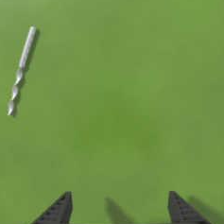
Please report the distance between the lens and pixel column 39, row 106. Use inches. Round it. 7 inches
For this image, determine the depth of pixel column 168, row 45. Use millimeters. 160 millimeters
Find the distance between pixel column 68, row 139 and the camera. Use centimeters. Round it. 18 centimeters
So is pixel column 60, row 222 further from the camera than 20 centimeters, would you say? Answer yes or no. no
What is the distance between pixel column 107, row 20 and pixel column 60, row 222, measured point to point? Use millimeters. 123 millimeters
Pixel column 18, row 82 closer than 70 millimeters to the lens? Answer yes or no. no
